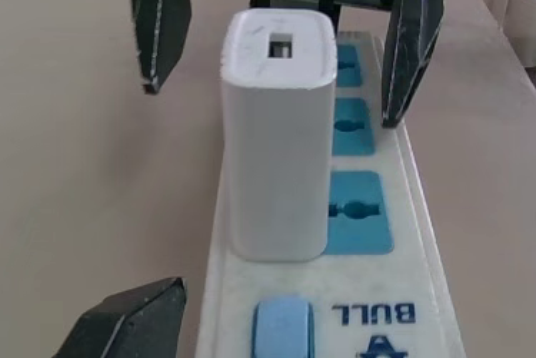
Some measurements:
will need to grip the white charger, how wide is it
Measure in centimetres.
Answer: That'd be about 2.1 cm.
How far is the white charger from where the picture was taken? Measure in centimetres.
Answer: It's 11.1 cm away.
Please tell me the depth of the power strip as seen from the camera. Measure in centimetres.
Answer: About 11.5 cm from the camera.
